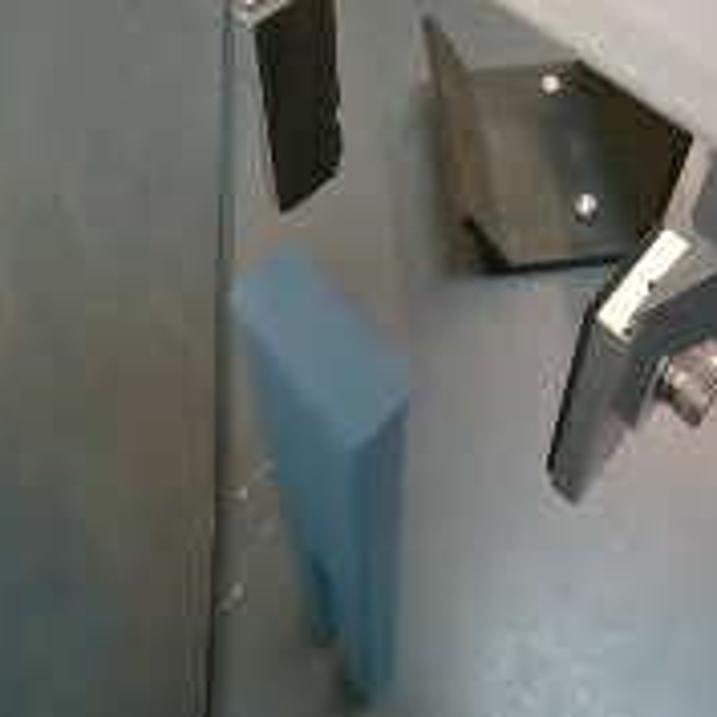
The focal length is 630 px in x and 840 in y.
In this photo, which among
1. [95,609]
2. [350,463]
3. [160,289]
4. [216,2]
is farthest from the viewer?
[216,2]

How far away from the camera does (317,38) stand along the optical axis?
0.14 metres

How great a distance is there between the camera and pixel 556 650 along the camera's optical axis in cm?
24.3

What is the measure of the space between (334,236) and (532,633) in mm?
185

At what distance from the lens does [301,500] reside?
16.7 cm

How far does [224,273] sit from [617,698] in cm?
24.0

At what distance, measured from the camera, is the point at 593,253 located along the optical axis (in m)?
0.33

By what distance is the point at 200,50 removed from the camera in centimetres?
38.4

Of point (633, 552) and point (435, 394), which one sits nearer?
point (633, 552)

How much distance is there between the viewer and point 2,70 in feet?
0.92

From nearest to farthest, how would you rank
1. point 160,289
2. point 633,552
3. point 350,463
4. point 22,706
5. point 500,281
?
point 350,463
point 22,706
point 633,552
point 160,289
point 500,281

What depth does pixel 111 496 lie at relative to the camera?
237 mm

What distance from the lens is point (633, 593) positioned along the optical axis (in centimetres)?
25.2

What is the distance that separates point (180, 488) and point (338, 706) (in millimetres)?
91

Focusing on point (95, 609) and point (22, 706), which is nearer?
point (22, 706)

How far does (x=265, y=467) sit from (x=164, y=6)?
218mm

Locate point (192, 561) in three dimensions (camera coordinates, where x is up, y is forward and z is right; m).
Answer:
(-0.060, 0.250, -0.065)

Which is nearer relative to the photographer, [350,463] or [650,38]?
[650,38]

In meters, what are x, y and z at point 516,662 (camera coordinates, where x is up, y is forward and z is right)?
(-0.091, 0.242, 0.063)

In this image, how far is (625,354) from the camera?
10.5 centimetres

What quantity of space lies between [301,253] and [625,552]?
7.69 inches

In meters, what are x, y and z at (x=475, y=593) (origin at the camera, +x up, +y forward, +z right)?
(-0.073, 0.256, 0.049)

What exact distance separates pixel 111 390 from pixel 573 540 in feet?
0.64
